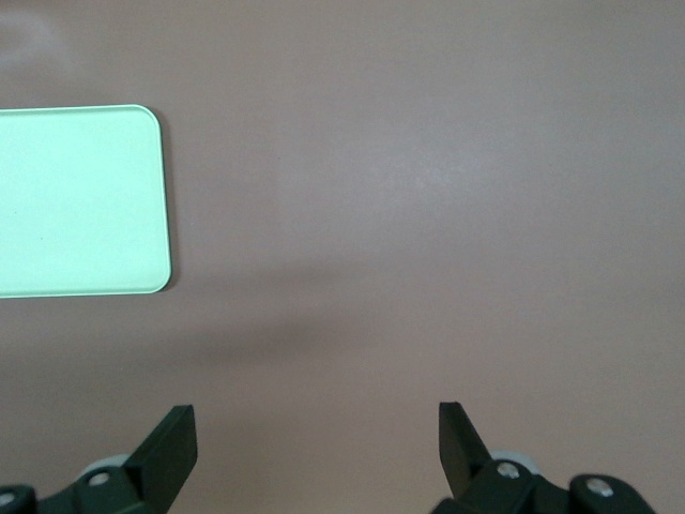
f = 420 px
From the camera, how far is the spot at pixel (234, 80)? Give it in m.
0.572 m.

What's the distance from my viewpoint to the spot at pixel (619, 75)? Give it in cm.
56.0 cm.

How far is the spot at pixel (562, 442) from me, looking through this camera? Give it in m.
0.613 m.

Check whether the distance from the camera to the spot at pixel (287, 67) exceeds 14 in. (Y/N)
Y.

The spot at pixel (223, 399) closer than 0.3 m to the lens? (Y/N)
N.

